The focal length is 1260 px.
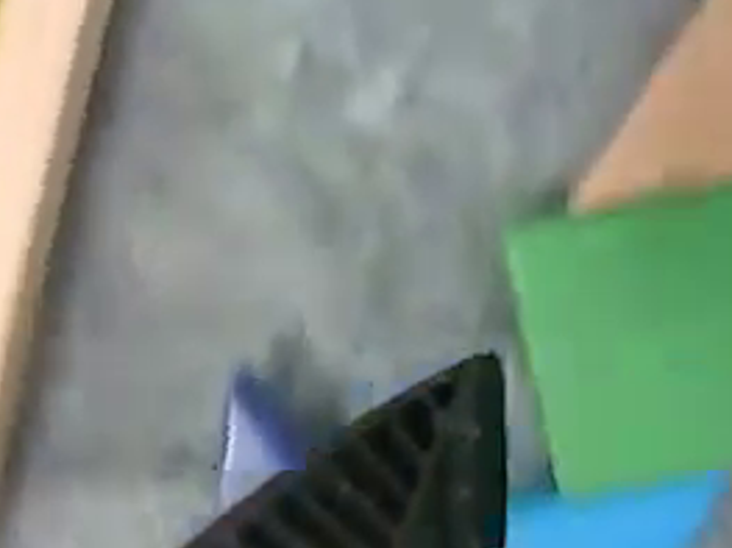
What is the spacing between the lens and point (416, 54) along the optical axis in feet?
0.525

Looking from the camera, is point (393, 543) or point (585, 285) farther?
point (585, 285)

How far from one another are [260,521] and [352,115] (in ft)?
0.236

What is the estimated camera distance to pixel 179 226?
17.2 centimetres

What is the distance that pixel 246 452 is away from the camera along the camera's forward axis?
0.171 meters

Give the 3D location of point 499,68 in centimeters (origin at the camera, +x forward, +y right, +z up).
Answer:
(15.9, 1.7, 2.6)

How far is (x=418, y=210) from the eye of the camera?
166 millimetres

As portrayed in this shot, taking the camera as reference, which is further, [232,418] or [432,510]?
[232,418]

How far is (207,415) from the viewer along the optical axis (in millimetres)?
179

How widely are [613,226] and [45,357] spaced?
0.079 m

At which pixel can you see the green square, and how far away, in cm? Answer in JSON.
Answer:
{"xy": [663, 301], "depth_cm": 15.7}

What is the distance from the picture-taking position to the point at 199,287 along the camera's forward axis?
0.174m

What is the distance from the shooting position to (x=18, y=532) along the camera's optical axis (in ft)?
0.616

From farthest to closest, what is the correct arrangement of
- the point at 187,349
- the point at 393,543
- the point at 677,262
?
1. the point at 187,349
2. the point at 677,262
3. the point at 393,543

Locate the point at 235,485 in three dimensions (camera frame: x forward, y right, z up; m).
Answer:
(0.175, -0.017, -0.028)

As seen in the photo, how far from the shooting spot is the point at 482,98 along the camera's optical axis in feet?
0.527

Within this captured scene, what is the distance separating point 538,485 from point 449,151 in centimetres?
4.8
